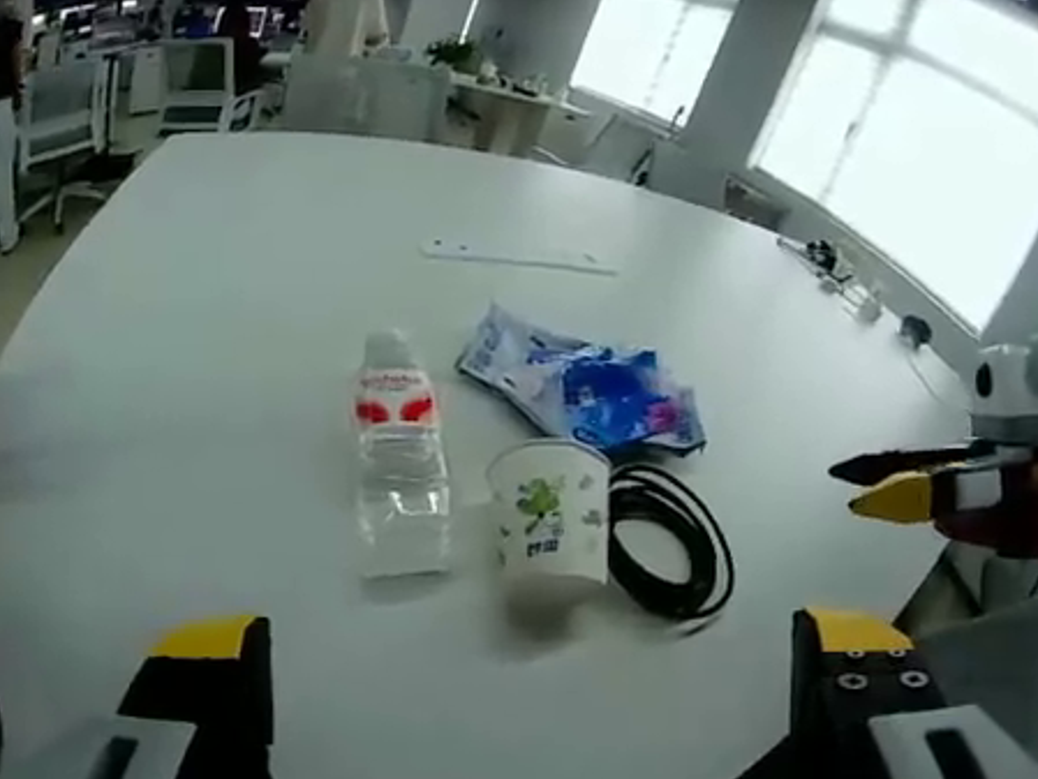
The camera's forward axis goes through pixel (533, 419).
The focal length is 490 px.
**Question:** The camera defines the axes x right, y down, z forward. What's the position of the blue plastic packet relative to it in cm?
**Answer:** (4.0, -1.4, 37.4)

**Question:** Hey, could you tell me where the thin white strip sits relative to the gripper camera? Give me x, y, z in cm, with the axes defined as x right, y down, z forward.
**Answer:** (-1.7, -19.8, 61.4)

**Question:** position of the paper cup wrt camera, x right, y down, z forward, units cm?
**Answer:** (1.0, 5.4, 24.5)

